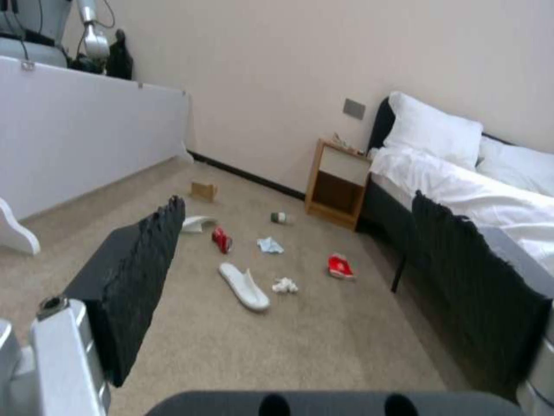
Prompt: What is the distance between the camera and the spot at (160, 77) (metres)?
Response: 2.4

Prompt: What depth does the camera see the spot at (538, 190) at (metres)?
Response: 2.2

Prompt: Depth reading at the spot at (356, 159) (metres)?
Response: 2.1

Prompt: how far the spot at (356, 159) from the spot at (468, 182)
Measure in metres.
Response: 1.0

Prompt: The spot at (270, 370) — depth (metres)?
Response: 0.8

